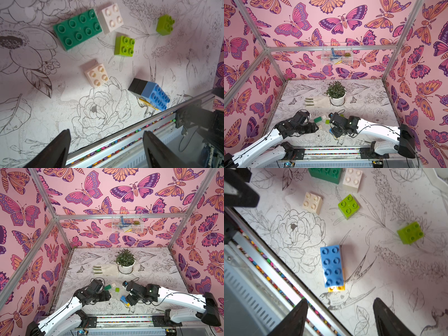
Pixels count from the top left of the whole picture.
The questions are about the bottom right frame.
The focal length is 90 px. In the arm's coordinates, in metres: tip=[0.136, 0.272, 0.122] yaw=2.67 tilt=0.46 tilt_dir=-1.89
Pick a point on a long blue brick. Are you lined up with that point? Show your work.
Long blue brick: at (332, 266)
Going straight down, the gripper lands at: (343, 283)
Offset right in the image ≈ -0.019 m
Offset up in the image ≈ 0.025 m
Image right, in the arm's axes = (cos(yaw), sin(yaw)) = (cos(2.67), sin(2.67)) = (-0.891, 0.454)
Image up, in the arm's axes = (-sin(yaw), cos(yaw)) = (-0.454, -0.891)
Move = offset right × image right + offset up × image up = -0.019 × (-0.891, 0.454) + 0.025 × (-0.454, -0.891) = (0.006, -0.031) m
Target = tip + move = (0.136, 0.272) + (0.006, -0.031) = (0.142, 0.241) m
Distance to move = √(0.006² + (-0.031)²) = 0.032 m
Lined up (within 0.02 m)? 0.032 ≥ 0.02, so no
